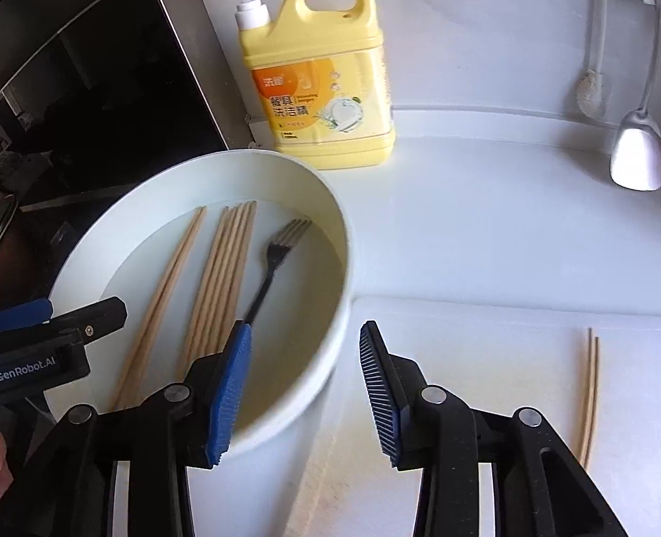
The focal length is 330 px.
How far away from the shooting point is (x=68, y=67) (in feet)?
0.901

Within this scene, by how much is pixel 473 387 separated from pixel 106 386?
293mm

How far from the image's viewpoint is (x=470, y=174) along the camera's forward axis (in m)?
0.331

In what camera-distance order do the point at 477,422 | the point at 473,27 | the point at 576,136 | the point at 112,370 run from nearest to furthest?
the point at 477,422 < the point at 112,370 < the point at 473,27 < the point at 576,136

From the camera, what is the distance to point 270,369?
22.1 cm

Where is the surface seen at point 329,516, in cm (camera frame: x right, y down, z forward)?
(0.3, 15.5, 16.4)

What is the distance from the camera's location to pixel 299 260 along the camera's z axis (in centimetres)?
27.1

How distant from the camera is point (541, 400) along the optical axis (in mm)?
178

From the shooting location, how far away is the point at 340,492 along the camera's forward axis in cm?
17.3

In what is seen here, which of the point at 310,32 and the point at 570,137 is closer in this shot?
the point at 310,32

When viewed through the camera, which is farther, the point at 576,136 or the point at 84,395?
the point at 576,136

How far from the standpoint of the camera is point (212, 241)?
30.1 centimetres

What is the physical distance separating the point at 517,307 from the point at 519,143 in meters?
0.244

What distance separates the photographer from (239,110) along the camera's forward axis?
0.397 meters

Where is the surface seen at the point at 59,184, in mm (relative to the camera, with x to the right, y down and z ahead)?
(-553, -169, 492)

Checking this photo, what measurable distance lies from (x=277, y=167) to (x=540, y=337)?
0.850 feet

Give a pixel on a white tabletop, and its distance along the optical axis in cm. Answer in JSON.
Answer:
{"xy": [490, 238], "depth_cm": 27.6}

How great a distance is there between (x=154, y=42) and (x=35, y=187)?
1.809 ft
